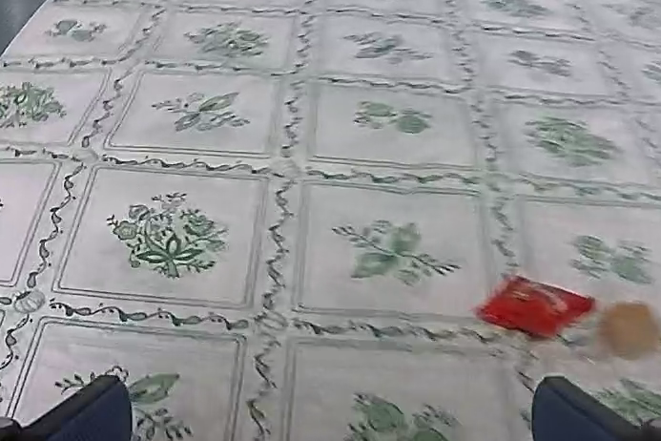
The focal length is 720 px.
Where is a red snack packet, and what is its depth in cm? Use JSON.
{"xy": [523, 304], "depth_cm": 28.0}
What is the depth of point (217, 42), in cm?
43.3
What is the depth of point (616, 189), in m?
0.346
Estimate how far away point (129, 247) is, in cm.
30.2
